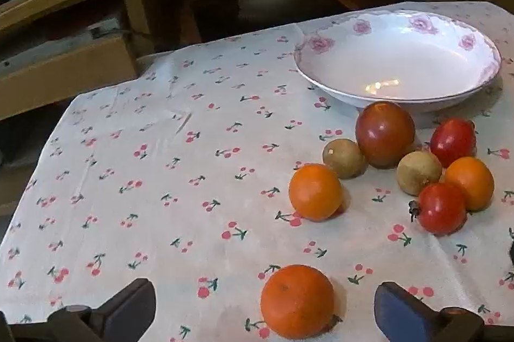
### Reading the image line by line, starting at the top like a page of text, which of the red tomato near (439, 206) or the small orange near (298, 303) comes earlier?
the red tomato

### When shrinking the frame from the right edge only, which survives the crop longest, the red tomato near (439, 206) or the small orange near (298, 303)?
the small orange

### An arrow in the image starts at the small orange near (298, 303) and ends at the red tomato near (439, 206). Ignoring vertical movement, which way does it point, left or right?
right

